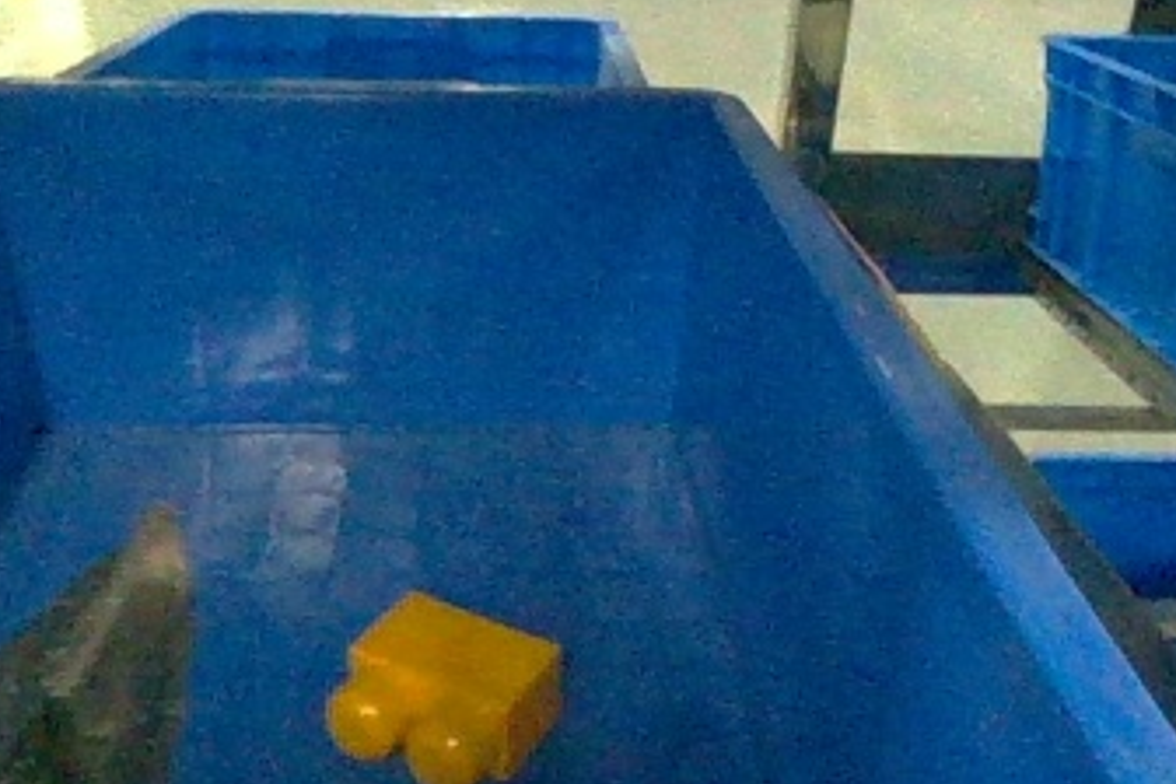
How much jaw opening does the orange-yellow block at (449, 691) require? Close to 7.1 centimeters.
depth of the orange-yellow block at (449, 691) The depth is 46.5 centimeters.
